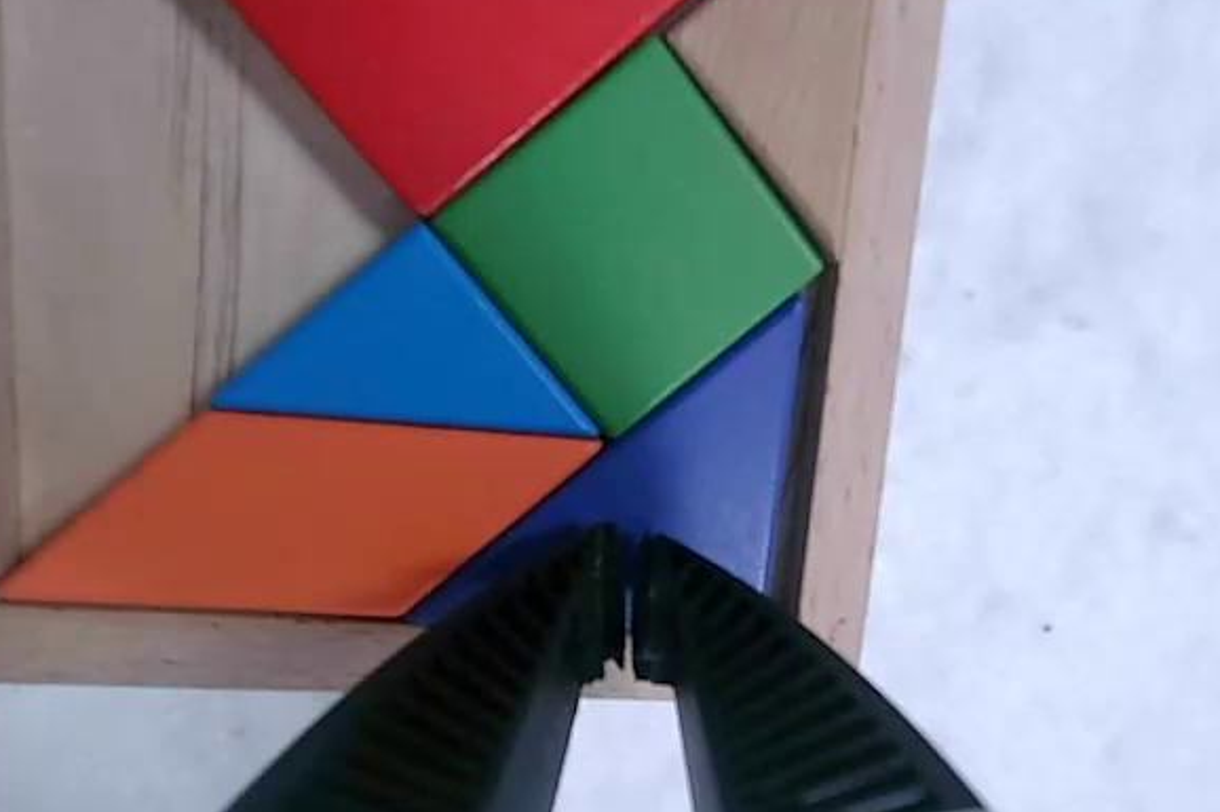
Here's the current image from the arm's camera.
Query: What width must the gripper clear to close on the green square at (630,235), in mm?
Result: Around 34 mm
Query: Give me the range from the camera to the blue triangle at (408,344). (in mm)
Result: Around 115 mm
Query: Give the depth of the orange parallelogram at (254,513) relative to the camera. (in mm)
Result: Around 117 mm
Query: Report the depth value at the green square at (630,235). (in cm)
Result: Around 11.5 cm
